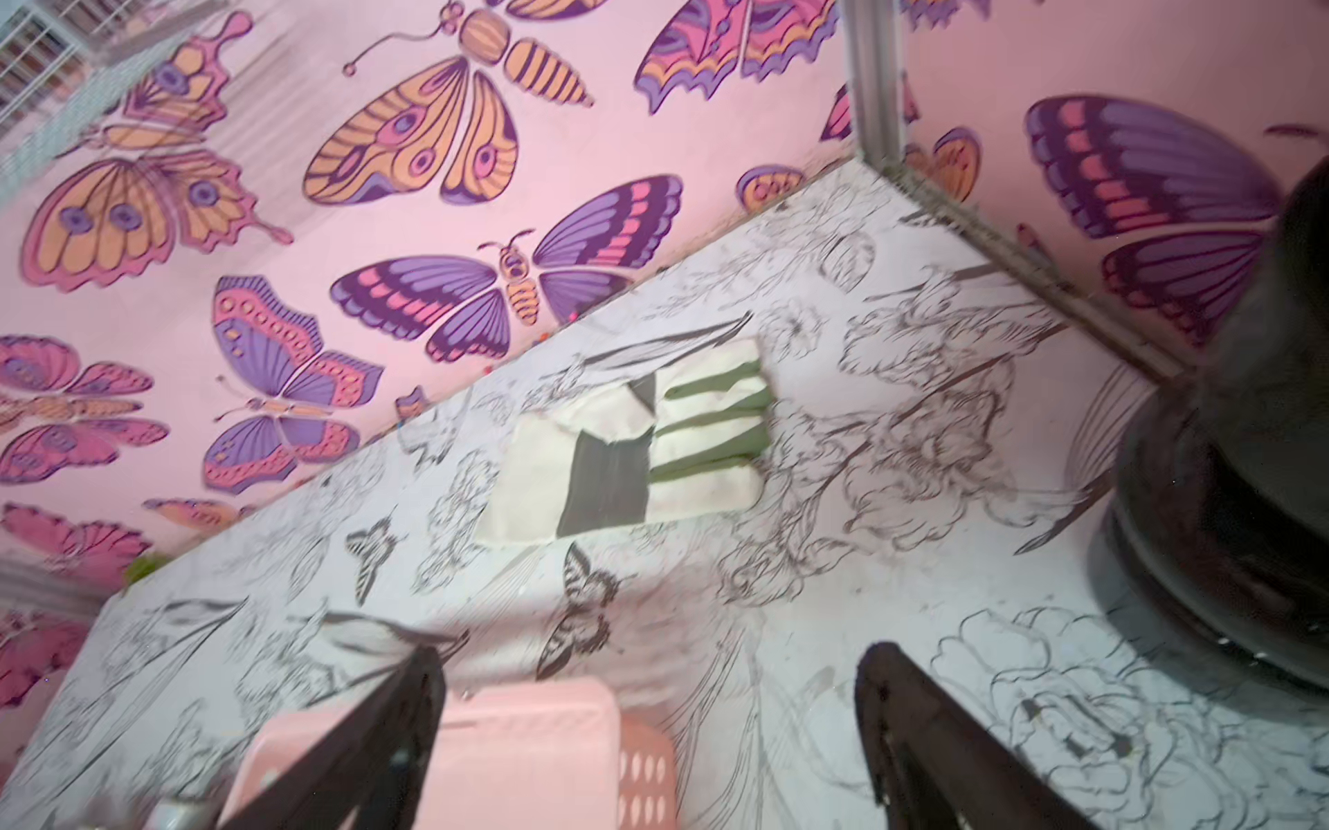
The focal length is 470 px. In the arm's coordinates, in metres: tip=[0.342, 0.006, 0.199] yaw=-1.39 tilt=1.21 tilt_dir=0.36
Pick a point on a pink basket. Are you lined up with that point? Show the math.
Pink basket: pixel (647, 776)
Where the gripper would land if lowered vertically: (822, 765)
Error right in the picture ≈ -0.075 m
Error up in the picture ≈ -0.005 m
Picture right, in the arm's axes = (cos(yaw), sin(yaw)) = (cos(-1.39), sin(-1.39)) = (0.180, -0.984)
Picture up, in the arm's axes = (-sin(yaw), cos(yaw)) = (0.984, 0.180)
Move = error right · picture right + error up · picture up = -0.075 · (0.180, -0.984) + (-0.005) · (0.984, 0.180) = (-0.018, 0.073) m
New position = tip + move = (0.342, 0.006) + (-0.018, 0.073) = (0.324, 0.079) m
Length of the move = √((-0.018)² + 0.073²) = 0.075 m
Lined up (within 0.02 m)? 0.075 ≥ 0.02, so no
